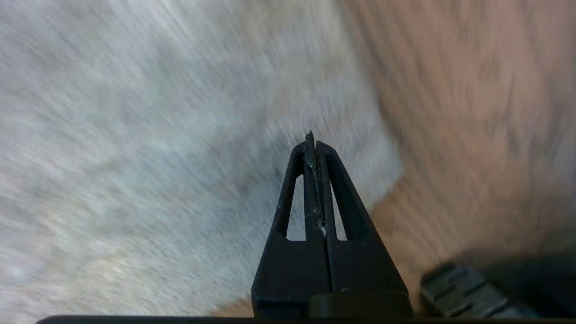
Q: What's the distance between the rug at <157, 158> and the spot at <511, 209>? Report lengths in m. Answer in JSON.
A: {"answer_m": 0.359}
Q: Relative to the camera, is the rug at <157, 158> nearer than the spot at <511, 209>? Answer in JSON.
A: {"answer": true}
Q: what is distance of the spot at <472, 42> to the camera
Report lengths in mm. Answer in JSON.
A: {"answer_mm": 195}
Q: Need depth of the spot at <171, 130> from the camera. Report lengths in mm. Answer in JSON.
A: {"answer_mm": 159}
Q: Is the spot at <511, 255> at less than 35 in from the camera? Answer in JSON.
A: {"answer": true}
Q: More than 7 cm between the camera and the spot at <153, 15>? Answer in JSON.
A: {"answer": true}
